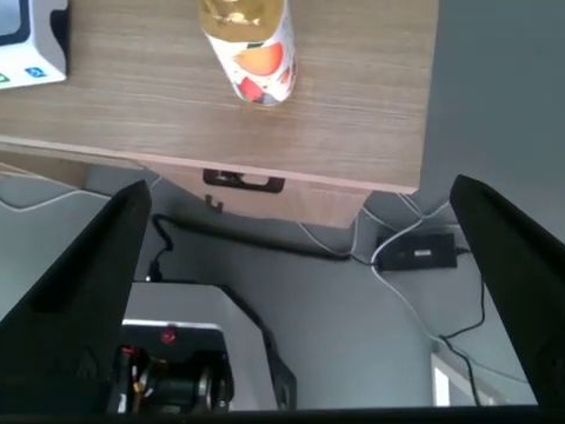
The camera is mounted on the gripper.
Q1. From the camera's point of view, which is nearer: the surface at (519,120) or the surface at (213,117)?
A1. surface at (213,117)

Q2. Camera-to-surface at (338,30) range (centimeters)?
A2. 41.0

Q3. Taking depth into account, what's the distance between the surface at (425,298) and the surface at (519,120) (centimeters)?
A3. 57.4

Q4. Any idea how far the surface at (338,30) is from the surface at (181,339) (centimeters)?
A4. 74.3

